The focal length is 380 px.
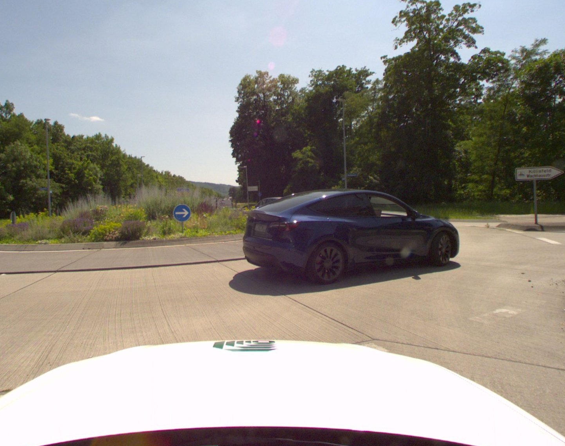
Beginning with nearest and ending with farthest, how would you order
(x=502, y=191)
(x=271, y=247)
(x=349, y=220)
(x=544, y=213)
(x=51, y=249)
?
1. (x=271, y=247)
2. (x=349, y=220)
3. (x=51, y=249)
4. (x=544, y=213)
5. (x=502, y=191)

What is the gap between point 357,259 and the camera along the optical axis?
704 centimetres

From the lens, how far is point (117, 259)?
8.77 metres

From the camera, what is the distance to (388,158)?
3969 centimetres

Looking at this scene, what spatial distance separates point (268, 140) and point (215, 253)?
5342 centimetres

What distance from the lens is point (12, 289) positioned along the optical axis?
239 inches

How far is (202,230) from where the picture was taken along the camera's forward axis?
1298 cm

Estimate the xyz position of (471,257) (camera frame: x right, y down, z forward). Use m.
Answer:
(4.29, 0.75, 9.46)

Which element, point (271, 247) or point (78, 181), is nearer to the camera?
point (271, 247)

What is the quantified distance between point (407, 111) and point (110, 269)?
33.8 meters

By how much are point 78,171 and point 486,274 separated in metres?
59.4

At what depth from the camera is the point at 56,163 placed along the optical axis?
176ft

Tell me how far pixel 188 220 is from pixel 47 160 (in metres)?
48.3

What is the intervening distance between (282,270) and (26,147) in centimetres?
5094

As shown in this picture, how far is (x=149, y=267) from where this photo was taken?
795cm

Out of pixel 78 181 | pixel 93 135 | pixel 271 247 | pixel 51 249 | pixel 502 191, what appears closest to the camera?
pixel 271 247

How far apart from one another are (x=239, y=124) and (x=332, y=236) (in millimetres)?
56200

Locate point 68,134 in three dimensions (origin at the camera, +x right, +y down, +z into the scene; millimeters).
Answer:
(-37967, -15335, 62088)

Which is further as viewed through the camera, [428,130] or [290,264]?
[428,130]

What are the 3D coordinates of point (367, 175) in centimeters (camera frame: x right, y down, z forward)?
(843, -490, 4016)

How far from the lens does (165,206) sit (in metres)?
15.8

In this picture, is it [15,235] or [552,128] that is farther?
[552,128]

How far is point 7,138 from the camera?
46.9 meters
